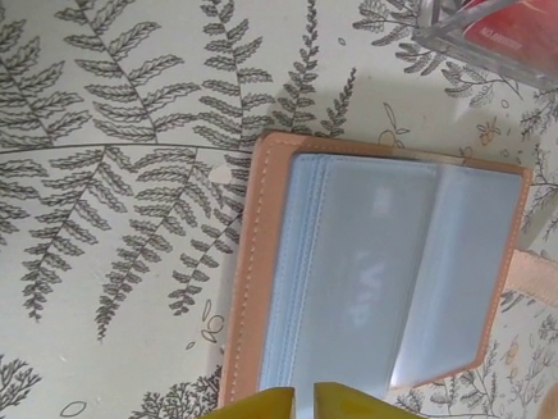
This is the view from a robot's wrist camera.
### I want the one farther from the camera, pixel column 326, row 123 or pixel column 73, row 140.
It would be pixel column 326, row 123.

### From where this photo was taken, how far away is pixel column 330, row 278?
Depth: 16.5 cm.

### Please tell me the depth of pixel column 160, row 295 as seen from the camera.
14.1 cm, roughly.

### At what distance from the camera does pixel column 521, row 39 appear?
Somewhere near 18.2 cm.

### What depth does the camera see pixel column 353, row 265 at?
About 16.9 cm from the camera.

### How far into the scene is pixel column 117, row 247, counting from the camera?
Close to 13.0 cm.

